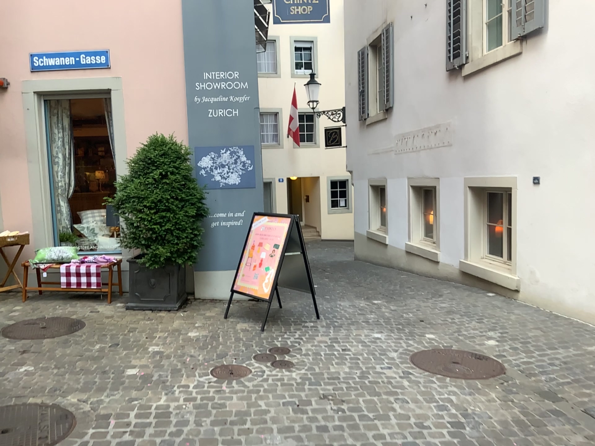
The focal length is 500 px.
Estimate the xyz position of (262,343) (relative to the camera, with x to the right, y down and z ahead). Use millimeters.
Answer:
(-258, 1040, 4281)

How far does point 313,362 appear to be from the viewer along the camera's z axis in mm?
3859

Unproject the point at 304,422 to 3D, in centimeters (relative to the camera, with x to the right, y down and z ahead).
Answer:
(7, 114, 284)

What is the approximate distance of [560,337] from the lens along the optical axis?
4395 millimetres

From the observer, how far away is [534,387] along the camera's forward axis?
11.2ft

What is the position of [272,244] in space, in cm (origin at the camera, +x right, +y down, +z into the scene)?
(-20, 20, 486)

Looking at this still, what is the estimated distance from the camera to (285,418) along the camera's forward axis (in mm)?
2898

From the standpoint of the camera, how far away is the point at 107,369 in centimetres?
360

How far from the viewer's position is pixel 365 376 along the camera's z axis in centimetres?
359

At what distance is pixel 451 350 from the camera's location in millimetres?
4211

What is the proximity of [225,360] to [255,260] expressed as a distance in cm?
133

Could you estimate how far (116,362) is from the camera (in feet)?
12.3

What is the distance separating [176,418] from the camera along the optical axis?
2.86 m

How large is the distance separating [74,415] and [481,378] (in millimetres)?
2727
